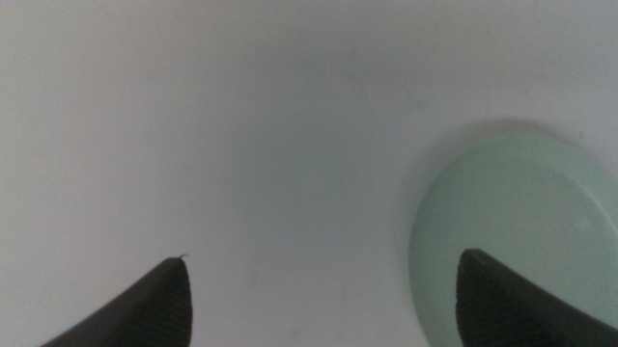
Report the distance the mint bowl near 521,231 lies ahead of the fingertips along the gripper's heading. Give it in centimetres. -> 17.0 centimetres
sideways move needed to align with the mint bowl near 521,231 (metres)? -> right by 0.145 metres
